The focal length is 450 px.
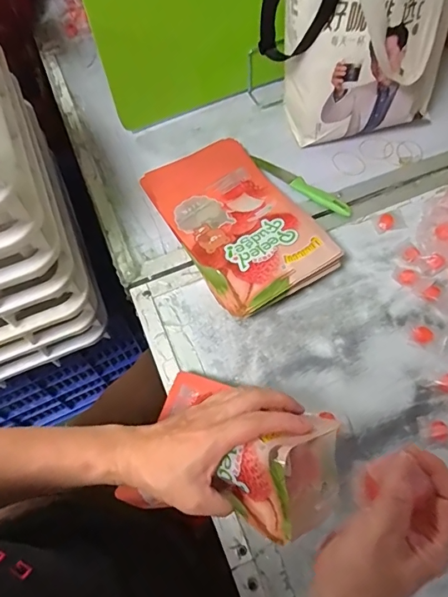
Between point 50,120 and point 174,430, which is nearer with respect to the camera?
point 174,430

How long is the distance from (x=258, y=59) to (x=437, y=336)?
519 millimetres

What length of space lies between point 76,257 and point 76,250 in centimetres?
1.5

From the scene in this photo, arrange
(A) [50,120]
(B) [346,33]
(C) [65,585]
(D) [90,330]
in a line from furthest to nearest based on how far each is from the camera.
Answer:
(A) [50,120], (D) [90,330], (B) [346,33], (C) [65,585]

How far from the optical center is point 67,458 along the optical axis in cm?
38.2

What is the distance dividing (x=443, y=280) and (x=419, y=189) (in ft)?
0.511

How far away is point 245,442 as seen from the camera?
1.219 feet

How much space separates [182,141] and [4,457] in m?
0.543

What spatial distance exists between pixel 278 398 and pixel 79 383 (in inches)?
29.35

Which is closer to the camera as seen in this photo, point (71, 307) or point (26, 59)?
point (71, 307)

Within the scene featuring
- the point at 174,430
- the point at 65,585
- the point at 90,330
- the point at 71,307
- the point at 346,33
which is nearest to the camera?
the point at 65,585

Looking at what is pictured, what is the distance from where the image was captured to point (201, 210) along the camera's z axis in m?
0.640

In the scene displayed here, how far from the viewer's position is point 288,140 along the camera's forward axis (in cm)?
72.0

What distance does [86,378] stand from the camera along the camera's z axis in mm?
1039

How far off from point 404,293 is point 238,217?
0.247 m

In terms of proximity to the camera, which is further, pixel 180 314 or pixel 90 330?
pixel 90 330

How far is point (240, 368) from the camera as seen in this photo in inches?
21.90

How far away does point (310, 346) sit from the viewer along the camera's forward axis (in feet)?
1.852

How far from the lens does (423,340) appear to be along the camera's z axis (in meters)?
0.550

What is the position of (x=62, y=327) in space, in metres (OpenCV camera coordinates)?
(-0.258, 0.047, 0.712)

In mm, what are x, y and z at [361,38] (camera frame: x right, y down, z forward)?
(174, -330, 565)

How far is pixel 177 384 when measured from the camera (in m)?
0.524

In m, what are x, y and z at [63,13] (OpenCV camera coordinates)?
(-0.313, -0.556, 0.868)
